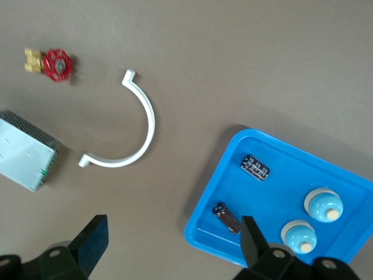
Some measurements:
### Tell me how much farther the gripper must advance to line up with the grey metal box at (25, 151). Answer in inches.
Around 9.2 in.

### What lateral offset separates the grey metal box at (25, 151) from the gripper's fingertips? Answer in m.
0.278 m left.

